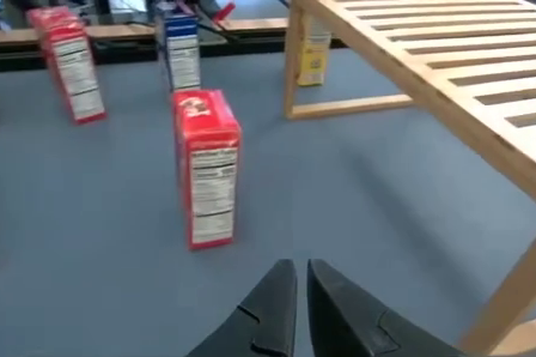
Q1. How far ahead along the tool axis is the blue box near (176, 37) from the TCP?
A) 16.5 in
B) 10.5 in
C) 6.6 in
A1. A

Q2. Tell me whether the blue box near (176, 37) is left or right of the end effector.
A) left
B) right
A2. A

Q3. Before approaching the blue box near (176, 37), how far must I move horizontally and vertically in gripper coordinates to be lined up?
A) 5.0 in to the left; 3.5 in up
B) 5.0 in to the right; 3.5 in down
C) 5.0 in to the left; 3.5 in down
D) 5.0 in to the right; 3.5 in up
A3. A

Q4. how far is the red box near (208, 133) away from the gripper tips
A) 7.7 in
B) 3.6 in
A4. A

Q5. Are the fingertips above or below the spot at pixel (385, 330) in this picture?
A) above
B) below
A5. A

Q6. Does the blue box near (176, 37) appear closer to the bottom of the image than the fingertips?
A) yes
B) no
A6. B

